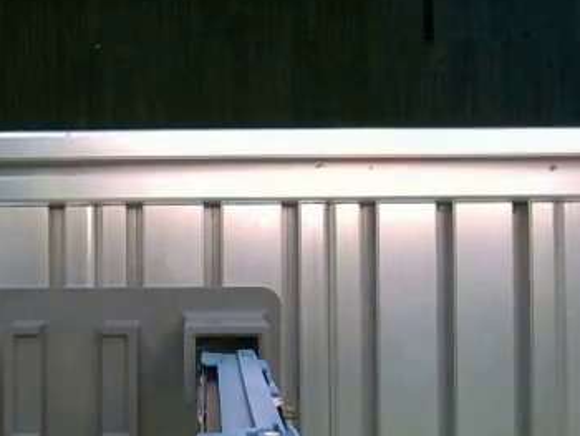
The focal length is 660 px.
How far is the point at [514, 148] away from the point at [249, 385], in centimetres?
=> About 21 cm.
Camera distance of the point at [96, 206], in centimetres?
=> About 33 cm.
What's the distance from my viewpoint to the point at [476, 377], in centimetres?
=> About 35 cm.
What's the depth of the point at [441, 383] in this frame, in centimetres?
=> About 34 cm.
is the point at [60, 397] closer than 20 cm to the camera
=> No.
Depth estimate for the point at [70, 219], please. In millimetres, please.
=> About 323 mm.
